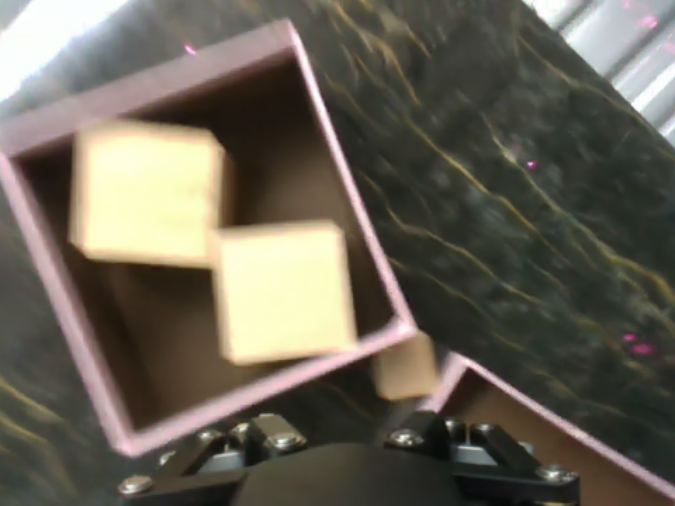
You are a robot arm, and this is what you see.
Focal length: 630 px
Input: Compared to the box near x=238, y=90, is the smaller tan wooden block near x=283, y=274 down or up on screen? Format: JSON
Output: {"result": "down"}
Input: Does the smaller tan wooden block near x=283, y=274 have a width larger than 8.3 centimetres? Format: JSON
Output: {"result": false}
